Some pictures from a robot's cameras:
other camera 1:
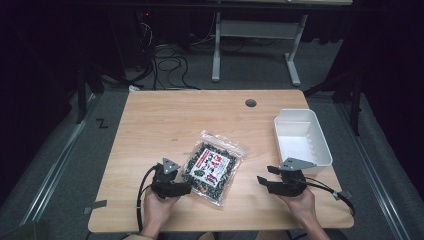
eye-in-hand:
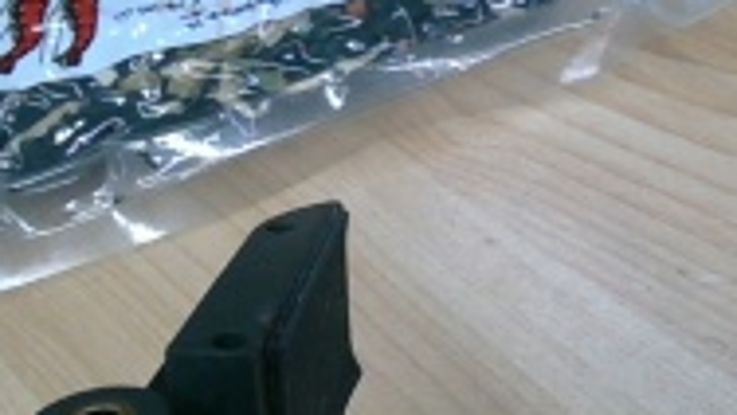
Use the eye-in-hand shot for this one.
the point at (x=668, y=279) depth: 163 millimetres.
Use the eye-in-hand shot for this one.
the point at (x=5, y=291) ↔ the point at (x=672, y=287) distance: 141 millimetres.
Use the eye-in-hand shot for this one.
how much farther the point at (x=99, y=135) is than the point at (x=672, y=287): 34 millimetres.
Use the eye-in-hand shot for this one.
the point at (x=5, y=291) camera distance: 194 millimetres.
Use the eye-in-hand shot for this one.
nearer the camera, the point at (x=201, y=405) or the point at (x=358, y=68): The point at (x=201, y=405).
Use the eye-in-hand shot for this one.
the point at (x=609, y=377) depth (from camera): 153 millimetres.
